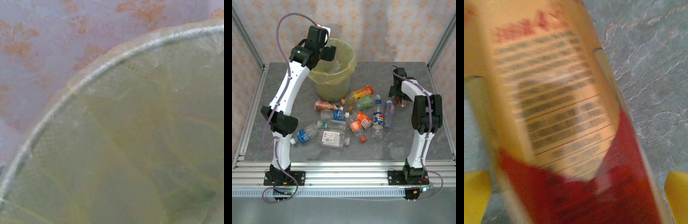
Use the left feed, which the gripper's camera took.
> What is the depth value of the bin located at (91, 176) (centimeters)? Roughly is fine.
Maybe 25 cm.
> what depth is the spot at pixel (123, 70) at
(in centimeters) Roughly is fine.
23 cm from the camera.
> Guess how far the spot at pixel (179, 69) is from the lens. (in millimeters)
It's 232 mm away.
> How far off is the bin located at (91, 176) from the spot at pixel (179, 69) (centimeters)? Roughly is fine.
Somewhere around 10 cm.
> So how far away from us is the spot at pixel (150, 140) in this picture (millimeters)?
About 279 mm.
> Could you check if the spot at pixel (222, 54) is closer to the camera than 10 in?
Yes.
